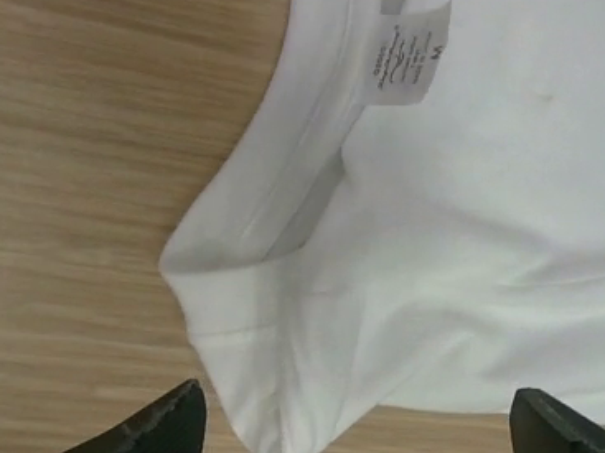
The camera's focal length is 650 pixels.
If the camera pans right, will the white cloth near (604, 219) drift toward the middle of the frame? Format: JSON
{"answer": "yes"}
If I add a logo on one half, which half keeps it off the part of the white cloth near (604, 219), right or left? Format: JSON
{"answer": "left"}
